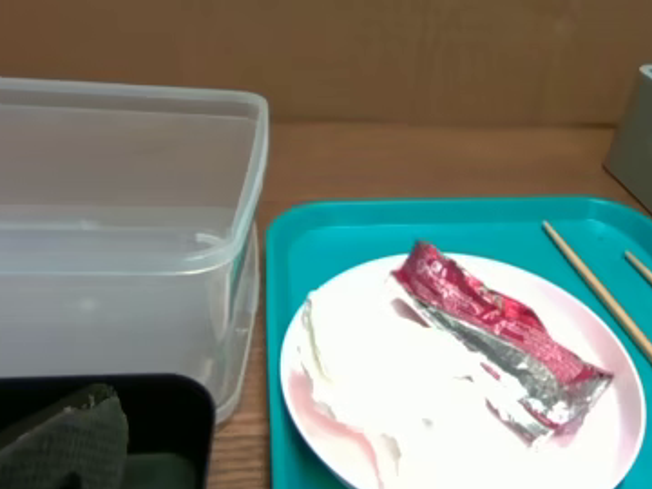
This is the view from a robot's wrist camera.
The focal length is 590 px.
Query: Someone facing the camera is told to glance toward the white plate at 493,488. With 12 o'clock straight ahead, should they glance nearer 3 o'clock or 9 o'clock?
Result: 9 o'clock
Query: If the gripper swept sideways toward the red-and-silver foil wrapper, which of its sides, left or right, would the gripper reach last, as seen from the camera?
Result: right
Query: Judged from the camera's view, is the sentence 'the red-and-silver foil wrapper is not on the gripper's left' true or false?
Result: true
